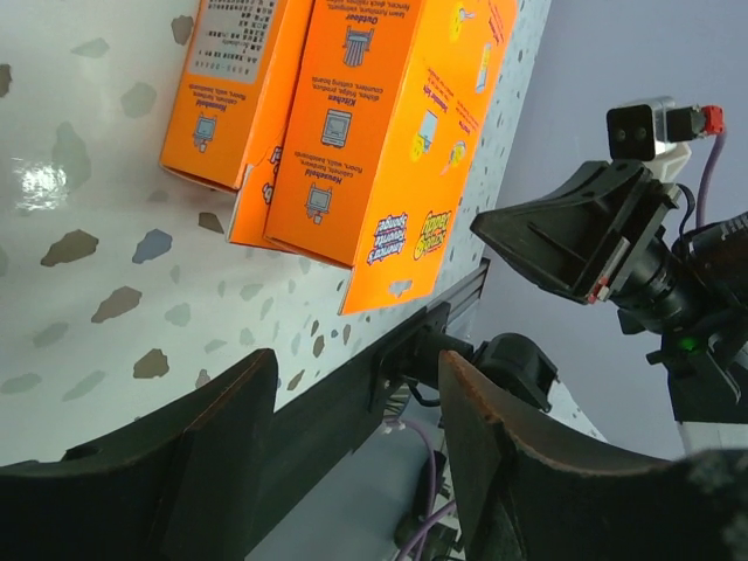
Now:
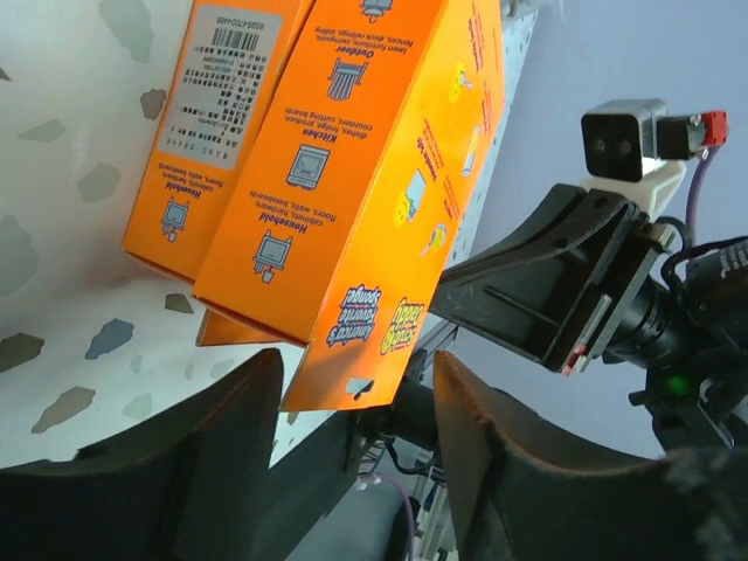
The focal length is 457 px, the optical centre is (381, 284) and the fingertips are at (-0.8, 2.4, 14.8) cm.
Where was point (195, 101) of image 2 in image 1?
[219, 24]
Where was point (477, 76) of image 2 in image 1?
[479, 2]
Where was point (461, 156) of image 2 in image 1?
[471, 78]
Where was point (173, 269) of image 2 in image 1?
[206, 177]
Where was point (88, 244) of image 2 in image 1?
[131, 156]
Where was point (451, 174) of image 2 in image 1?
[463, 98]
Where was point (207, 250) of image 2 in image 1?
[240, 165]
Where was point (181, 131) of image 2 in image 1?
[208, 53]
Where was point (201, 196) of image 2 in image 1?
[227, 110]
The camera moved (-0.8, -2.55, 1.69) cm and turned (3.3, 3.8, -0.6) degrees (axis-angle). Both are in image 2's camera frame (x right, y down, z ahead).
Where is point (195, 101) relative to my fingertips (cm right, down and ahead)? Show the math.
In image 1: (219, 24)
Lens distortion: small
Corrected for the turn = (219, 24) rotated by (-3.3, -3.8, 0.6) degrees = (192, 50)
Shift in y = 50 − 101 = -51 px
Pixels from centre = 50 − 284 = -234 px
Depth = (focal length × move down − pixels from centre × move ahead) / shift = (457 × (-2.55) − (-234) × 1.69) / (-51) = (-1165.35 − (-395.46)) / (-51) = -769.89 / (-51) = 15.1 cm
Right of the camera = (x − centre x) × depth / focal length = (195 − 381) × 15.1 / 457 = -6.1 cm
Down from the camera = (y − centre y) × depth / focal length = (101 − 284) × 15.1 / 457 = -6.0 cm
From the fingertips = (right, down, depth) − fingertips = (-6.1, -6.0, 15.1) − (-0.8, 2.4, 14.8) = (-5.3, -8.4, 0.3) cm
Between the fingers? no
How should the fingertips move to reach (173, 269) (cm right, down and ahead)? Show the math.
In image 1: (206, 177)
Lens distortion: small
Corrected for the turn = (206, 177) rotated by (-3.3, -3.8, 0.6) degrees = (174, 200)
Shift in y = 200 − 269 = -69 px
Pixels from centre = 200 − 284 = -84 px
Depth = (focal length × move down − pixels from centre × move ahead) / shift = (457 × (-2.55) − (-84) × 1.69) / (-69) = (-1165.35 − (-141.96)) / (-69) = -1023.39 / (-69) = 14.8 cm
Right of the camera = (x − centre x) × depth / focal length = (173 − 381) × 14.8 / 457 = -6.7 cm
Down from the camera = (y − centre y) × depth / focal length = (269 − 284) × 14.8 / 457 = -0.5 cm
From the fingertips = (right, down, depth) − fingertips = (-6.7, -0.5, 14.8) − (-0.8, 2.4, 14.8) = (-5.9, -2.9, 0.0) cm
Between the fingers? no
